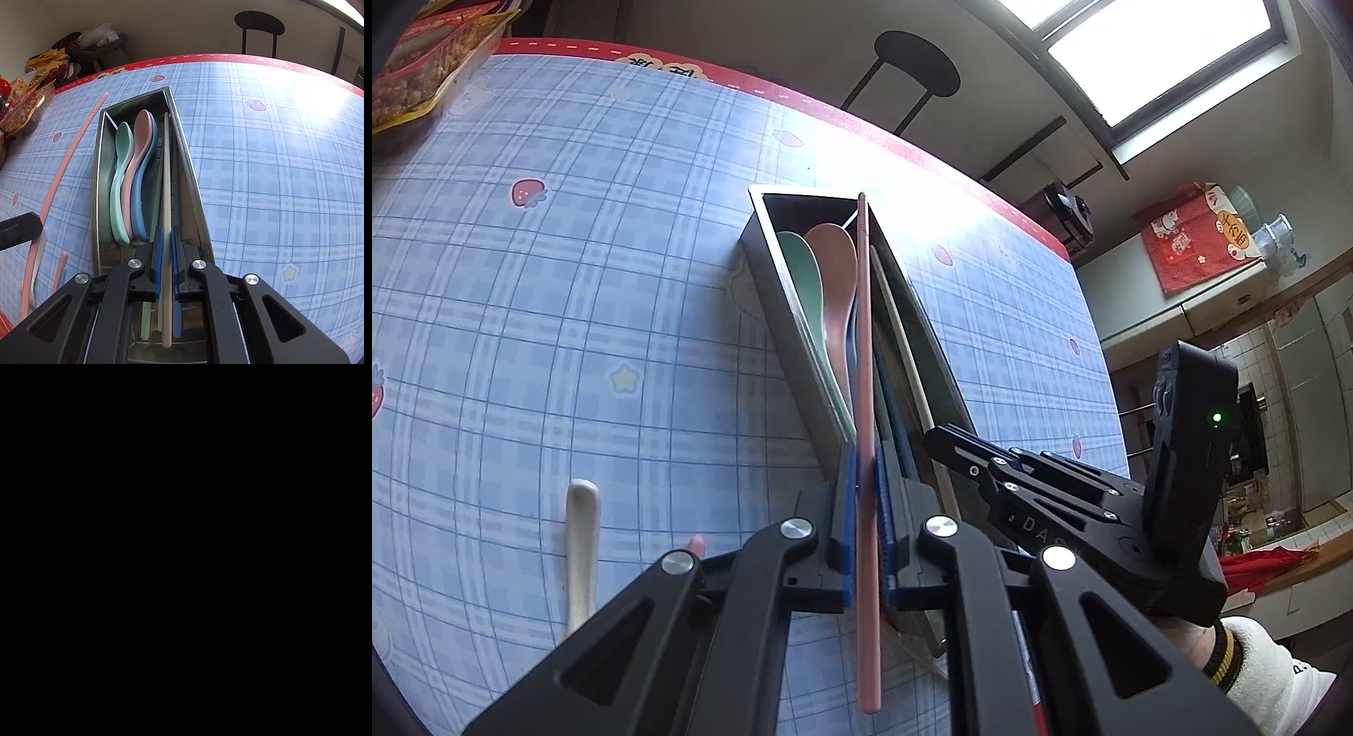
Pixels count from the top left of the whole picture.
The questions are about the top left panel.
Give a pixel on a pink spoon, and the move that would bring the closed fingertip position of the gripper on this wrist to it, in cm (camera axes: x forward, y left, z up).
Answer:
(139, 145), offset (5.4, 3.6, 8.0)

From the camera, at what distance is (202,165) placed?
0.604 feet

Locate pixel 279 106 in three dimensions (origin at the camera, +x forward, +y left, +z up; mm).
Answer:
(205, -144, 110)

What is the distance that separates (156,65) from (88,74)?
27.95 inches

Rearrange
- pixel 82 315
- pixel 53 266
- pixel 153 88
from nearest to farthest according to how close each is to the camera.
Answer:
1. pixel 82 315
2. pixel 53 266
3. pixel 153 88

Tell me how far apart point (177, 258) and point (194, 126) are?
0.168 meters

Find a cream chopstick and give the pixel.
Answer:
(167,179)

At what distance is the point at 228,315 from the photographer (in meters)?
0.047

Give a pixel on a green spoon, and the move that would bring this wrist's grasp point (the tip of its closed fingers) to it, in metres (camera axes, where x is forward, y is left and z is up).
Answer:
(121, 179), offset (0.040, 0.051, 0.042)

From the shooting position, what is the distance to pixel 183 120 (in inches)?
8.57

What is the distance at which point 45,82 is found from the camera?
478mm

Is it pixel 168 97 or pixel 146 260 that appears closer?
pixel 146 260

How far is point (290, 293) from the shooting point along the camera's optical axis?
113 mm

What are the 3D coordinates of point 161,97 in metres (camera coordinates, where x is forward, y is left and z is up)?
(0.197, 0.024, 0.106)

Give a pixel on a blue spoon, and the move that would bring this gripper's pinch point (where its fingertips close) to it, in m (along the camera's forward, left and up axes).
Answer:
(136,195), offset (0.031, 0.032, 0.027)

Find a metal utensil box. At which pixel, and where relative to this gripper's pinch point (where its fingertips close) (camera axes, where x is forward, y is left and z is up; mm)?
(190, 173), offset (8, -18, 47)

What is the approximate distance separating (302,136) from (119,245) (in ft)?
0.825

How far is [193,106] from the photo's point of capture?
22.7 centimetres

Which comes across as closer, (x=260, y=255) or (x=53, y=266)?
(x=260, y=255)

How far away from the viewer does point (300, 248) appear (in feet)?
0.426

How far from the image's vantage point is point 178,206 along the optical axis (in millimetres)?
148

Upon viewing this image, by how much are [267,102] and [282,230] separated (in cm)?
17.7

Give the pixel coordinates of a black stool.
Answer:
[259,26]
